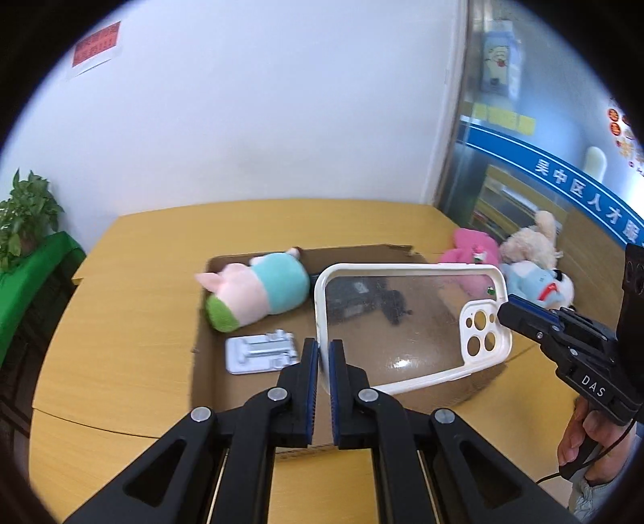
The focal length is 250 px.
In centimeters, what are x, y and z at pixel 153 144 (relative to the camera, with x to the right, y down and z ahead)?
(-58.5, -46.0, 60.6)

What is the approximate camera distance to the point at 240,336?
0.39 meters

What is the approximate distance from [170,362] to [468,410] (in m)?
0.50

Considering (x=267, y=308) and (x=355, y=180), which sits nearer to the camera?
(x=267, y=308)

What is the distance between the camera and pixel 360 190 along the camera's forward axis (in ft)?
3.11

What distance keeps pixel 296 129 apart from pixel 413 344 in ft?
2.67

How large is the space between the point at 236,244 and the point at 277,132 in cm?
42.6

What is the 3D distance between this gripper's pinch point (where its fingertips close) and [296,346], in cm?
28.0

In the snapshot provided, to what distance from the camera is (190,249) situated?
1.915 feet

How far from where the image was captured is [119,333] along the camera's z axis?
13.81 inches

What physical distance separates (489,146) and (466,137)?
0.445ft

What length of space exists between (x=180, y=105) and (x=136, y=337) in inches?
28.01

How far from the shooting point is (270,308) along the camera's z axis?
1.312ft

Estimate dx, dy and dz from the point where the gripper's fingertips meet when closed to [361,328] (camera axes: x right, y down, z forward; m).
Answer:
(0.023, -0.006, 0.012)

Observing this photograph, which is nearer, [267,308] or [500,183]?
[267,308]

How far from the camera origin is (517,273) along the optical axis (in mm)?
519

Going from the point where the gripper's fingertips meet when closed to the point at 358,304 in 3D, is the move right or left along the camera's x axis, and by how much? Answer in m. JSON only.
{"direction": "right", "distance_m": 0.021}

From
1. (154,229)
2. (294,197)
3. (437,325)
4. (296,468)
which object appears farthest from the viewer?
(294,197)

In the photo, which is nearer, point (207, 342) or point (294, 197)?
point (207, 342)

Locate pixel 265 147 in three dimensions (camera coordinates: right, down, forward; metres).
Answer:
(-0.200, -0.450, 0.746)

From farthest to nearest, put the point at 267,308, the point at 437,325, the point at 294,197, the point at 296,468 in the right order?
the point at 294,197 → the point at 267,308 → the point at 296,468 → the point at 437,325

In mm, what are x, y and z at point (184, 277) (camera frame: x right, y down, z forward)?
(-315, -4, 500)

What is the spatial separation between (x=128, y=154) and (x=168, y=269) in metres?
0.53

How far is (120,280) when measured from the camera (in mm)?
459

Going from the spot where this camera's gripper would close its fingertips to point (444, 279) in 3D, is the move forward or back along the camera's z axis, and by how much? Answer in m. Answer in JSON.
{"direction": "forward", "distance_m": 0.034}

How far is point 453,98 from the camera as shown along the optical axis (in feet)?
2.38

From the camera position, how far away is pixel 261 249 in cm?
61.2
